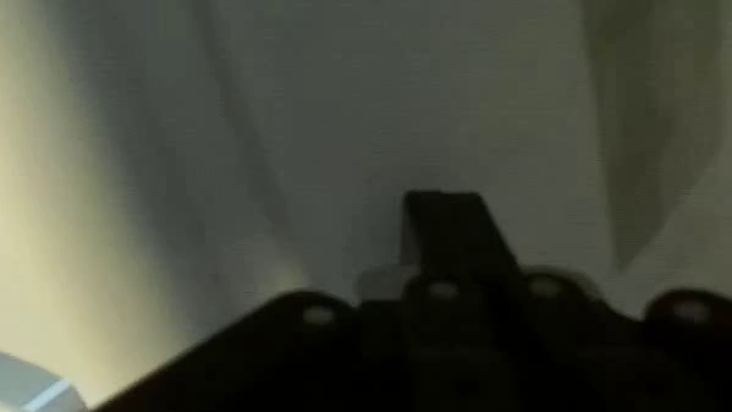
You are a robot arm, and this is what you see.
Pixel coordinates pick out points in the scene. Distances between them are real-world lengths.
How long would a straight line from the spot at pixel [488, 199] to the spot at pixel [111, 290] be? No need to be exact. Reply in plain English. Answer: 81mm or so.
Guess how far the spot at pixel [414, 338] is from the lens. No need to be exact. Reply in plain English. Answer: Around 118mm.
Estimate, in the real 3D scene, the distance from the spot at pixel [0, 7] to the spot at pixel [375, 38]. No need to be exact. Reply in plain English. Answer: 64mm or so.
